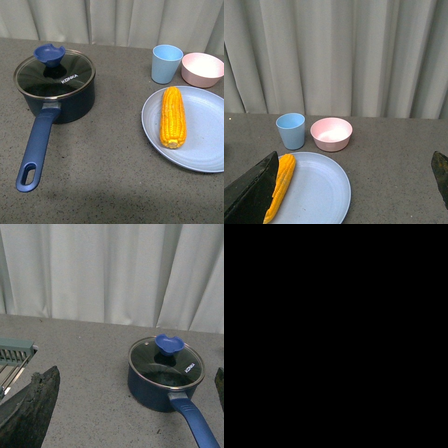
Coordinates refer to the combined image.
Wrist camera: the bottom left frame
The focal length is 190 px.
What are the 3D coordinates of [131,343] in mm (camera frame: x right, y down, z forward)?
(66, 25, 612)

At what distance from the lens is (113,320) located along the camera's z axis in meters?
0.718

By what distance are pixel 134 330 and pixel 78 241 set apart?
34.1 cm

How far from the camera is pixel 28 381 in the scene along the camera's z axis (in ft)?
1.522

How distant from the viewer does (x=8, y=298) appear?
73.2 centimetres

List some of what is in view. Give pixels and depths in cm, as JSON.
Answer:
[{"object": "pot", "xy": [156, 387], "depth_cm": 35.1}]

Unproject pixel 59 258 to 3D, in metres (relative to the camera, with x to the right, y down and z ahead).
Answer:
(-0.169, -0.249, 0.608)

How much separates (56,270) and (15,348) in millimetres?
286

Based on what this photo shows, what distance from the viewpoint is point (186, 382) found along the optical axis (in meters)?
0.362

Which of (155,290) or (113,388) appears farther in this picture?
(155,290)

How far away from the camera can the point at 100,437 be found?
345 millimetres

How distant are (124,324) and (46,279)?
32.1cm

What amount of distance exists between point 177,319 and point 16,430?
0.677m

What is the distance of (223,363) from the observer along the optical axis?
1.803ft

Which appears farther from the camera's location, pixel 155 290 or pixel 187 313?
pixel 187 313

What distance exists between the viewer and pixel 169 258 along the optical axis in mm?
576

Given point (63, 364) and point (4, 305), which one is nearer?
point (63, 364)

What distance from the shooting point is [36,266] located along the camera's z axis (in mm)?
634
